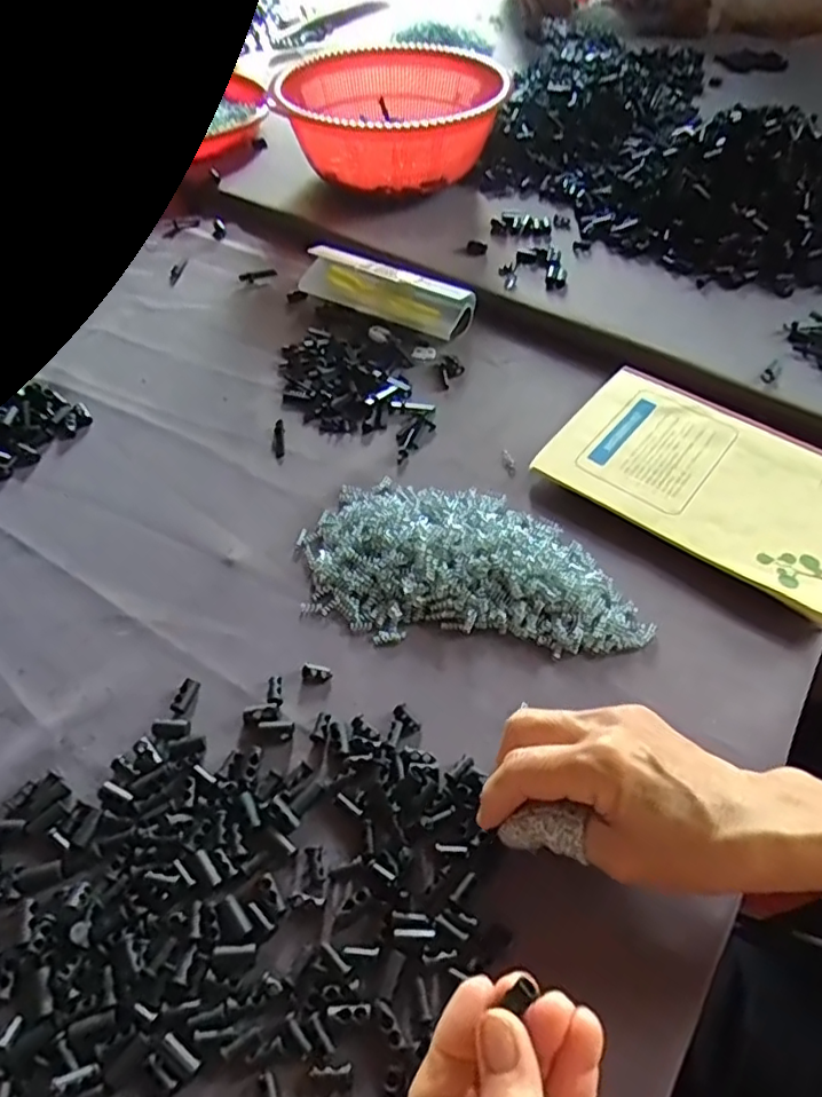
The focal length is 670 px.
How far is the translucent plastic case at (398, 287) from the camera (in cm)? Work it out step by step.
Opposite edges: (306, 268), (472, 321)
Physical size ≈ 14.9 cm
Size in pixels = sqrt((472 - 306)^2 + (321 - 268)^2) = 174 px
Distance = focal length * physical size / size in pixels = 670 * 14.9 / 174 = 57.4 cm
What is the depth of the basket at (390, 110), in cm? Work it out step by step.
Opposite edges: (273, 97), (509, 88)
Physical size ≈ 24.5 cm
Size in pixels = sqrt((509 - 273)^2 + (97 - 88)^2) = 236 px
Distance = focal length * physical size / size in pixels = 670 * 24.5 / 236 = 69.6 cm
